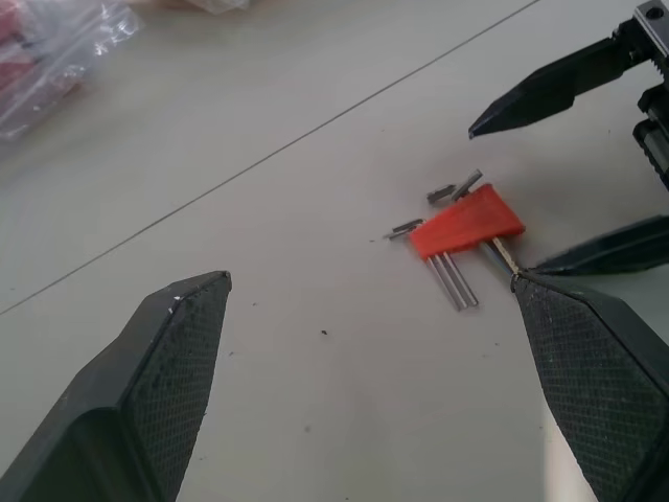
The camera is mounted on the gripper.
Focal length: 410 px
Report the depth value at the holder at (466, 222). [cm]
Roughly 19.8 centimeters from the viewpoint.
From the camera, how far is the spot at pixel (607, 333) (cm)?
Its depth is about 6.8 centimeters.
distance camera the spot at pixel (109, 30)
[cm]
I'd estimate 31.1 centimeters.
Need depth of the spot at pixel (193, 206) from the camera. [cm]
Maybe 24.0 centimeters.
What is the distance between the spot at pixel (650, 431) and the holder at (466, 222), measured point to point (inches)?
It's about 5.7 inches.
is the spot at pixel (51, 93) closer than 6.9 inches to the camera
No
